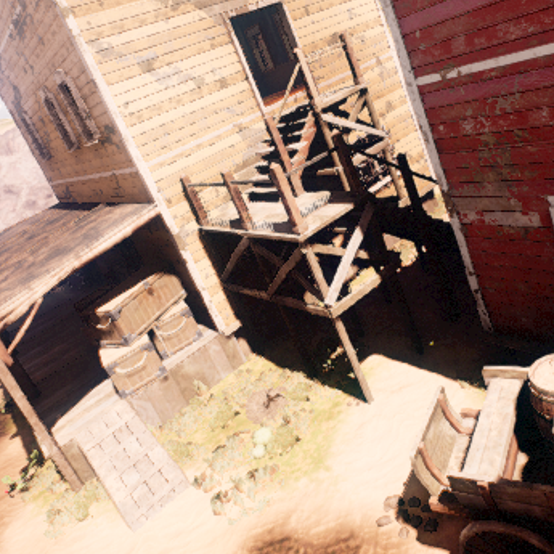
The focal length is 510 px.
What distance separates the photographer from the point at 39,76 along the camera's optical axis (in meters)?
12.7

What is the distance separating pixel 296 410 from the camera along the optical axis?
32.2 ft

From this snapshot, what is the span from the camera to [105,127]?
425 inches

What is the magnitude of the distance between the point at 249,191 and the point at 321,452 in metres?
5.42

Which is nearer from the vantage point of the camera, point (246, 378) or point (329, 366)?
point (329, 366)

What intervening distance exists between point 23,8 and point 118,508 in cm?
1014

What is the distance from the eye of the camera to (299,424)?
31.1ft

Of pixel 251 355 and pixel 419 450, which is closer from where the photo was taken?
pixel 419 450

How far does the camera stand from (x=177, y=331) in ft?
38.8

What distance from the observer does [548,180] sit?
18.7ft

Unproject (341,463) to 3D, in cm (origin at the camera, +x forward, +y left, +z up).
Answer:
(837, -104, -284)

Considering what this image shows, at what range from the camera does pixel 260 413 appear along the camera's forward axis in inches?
391

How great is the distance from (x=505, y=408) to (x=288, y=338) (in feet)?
23.2

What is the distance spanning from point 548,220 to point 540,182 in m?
0.51

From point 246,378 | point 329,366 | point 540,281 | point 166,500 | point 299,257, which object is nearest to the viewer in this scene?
point 540,281

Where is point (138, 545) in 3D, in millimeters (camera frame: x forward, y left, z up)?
(8774, 2098, -4093)

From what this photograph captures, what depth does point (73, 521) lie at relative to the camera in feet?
32.7

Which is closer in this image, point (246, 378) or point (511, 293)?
point (511, 293)

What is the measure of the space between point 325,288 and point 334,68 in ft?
23.0

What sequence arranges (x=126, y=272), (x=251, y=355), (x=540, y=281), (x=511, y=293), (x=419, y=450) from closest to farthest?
1. (x=419, y=450)
2. (x=540, y=281)
3. (x=511, y=293)
4. (x=251, y=355)
5. (x=126, y=272)

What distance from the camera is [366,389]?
30.1 feet

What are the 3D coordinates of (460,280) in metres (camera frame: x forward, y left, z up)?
(11.57, -4.21, -0.04)

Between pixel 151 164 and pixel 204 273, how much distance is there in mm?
2610
